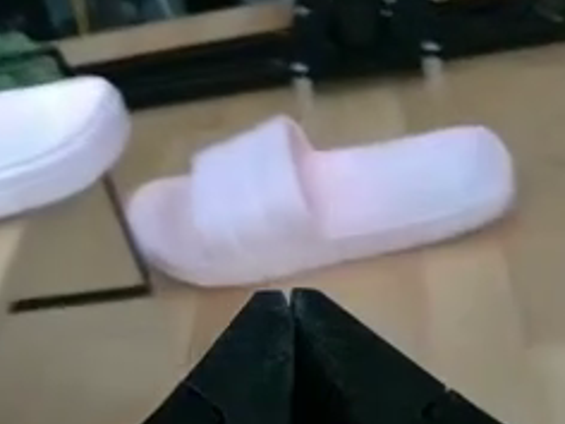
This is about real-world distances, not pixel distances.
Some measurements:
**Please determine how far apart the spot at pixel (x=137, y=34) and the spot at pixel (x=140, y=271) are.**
approx 366 mm

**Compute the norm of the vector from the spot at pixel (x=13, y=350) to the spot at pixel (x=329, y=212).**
Close to 218 mm.

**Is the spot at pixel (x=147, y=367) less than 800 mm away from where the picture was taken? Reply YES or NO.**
YES.

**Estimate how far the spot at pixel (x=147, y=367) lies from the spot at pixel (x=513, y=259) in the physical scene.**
My estimate is 222 mm.

